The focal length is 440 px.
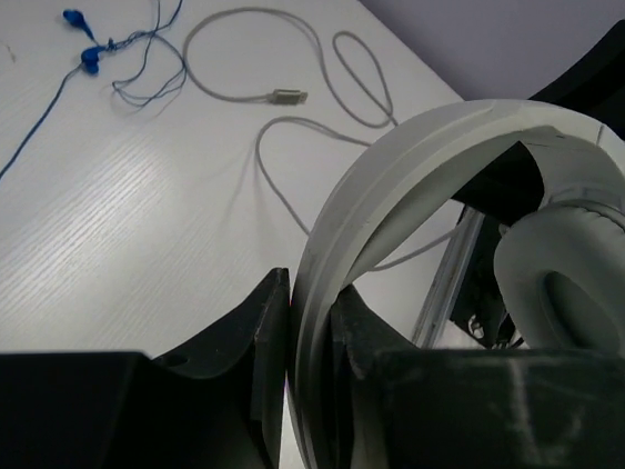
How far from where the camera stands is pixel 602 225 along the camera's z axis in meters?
0.16

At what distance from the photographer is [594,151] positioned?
14.7 cm

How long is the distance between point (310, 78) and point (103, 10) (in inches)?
9.89

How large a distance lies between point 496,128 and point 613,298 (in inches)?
3.90

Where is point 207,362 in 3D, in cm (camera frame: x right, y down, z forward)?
(-1.7, 2.1, 7.2)

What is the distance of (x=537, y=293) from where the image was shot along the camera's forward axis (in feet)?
0.65

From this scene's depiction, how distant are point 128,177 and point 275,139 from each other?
0.576 ft

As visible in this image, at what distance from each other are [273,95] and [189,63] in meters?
0.10

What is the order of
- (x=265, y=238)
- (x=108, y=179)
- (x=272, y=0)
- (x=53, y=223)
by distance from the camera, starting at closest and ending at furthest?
(x=53, y=223)
(x=108, y=179)
(x=265, y=238)
(x=272, y=0)

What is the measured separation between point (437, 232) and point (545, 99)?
0.38m

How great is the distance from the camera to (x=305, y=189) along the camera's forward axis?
20.38 inches

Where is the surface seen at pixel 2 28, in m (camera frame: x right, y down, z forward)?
(-0.298, -0.198, 0.422)

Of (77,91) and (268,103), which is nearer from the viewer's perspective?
(77,91)

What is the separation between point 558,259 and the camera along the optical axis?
182 millimetres

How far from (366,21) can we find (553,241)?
600mm

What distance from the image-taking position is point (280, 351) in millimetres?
109

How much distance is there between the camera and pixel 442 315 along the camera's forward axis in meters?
0.54

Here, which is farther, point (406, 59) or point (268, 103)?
point (406, 59)

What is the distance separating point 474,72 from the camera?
0.70 meters

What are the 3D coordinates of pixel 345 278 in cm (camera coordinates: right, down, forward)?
(0.9, 1.2, 12.1)

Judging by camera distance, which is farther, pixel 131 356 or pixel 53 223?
pixel 53 223

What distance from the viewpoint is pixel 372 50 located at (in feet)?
2.16

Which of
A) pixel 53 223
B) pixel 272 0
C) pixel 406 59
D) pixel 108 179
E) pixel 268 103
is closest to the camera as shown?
pixel 53 223
